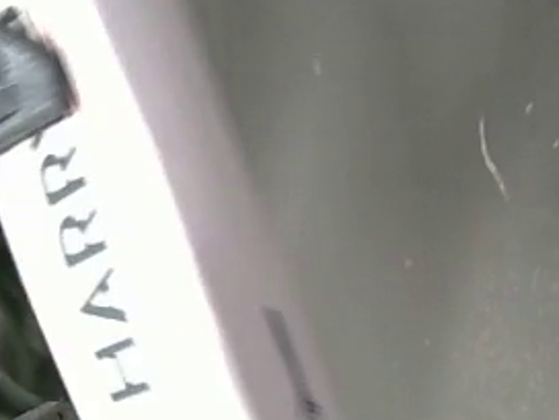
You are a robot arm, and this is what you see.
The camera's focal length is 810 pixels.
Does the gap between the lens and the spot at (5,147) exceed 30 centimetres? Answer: no
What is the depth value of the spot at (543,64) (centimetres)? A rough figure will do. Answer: Looks like 35 centimetres.
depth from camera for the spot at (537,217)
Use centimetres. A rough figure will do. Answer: 34 centimetres, roughly.
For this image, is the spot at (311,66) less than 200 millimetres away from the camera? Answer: no
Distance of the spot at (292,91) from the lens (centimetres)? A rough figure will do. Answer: It's about 45 centimetres away.
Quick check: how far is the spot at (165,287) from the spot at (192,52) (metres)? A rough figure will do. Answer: roughly 0.06 metres
